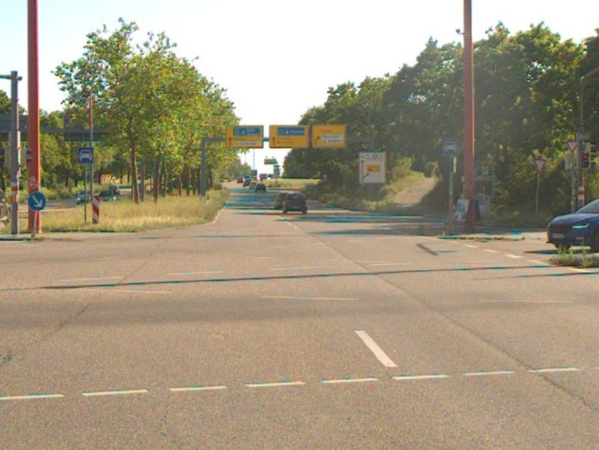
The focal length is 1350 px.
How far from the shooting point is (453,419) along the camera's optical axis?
9621mm

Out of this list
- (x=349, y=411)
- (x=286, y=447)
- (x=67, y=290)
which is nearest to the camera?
(x=286, y=447)

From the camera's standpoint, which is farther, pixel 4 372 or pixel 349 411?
pixel 4 372

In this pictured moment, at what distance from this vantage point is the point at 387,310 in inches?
707

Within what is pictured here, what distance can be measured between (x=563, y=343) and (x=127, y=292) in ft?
26.0

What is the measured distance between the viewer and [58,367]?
39.3ft

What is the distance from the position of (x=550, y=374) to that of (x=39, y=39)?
124 ft

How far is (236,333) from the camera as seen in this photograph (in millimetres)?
15006

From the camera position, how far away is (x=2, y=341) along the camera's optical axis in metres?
14.0

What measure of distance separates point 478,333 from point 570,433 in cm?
625

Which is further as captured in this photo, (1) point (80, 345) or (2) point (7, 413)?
(1) point (80, 345)

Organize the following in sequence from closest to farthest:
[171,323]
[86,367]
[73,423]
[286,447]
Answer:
[286,447] < [73,423] < [86,367] < [171,323]

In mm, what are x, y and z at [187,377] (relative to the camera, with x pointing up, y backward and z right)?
(-1249, -11635, -964)

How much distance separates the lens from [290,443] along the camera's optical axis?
8.67 meters

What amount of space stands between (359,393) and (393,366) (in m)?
1.63

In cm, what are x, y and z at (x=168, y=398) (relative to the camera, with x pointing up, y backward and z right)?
(-128, -1044, -101)

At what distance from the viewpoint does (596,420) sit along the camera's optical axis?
31.6 ft

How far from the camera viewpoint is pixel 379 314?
17.4m

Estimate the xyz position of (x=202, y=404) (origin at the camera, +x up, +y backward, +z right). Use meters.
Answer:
(-1.30, -10.32, -0.75)

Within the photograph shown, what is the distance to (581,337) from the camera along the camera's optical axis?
15.1m

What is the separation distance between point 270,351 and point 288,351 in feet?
0.63

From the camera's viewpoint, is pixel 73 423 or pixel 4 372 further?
pixel 4 372

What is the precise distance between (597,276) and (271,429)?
17027mm
